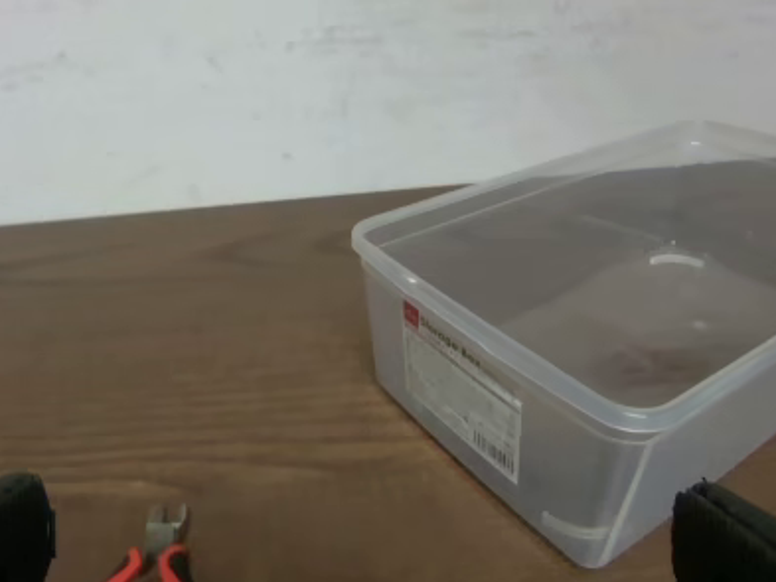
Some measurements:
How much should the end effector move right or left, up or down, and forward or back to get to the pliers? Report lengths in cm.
9 centimeters to the left, 15 centimeters down, 13 centimeters forward
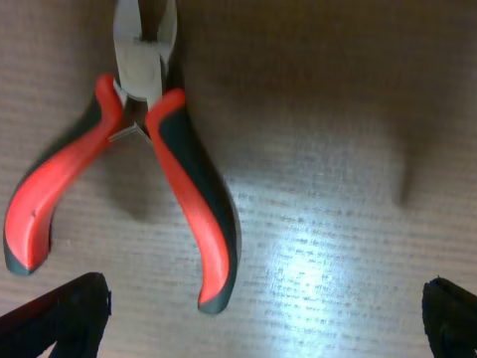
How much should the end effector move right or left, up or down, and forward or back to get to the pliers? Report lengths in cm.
2 centimeters to the left, 3 centimeters up, 2 centimeters forward
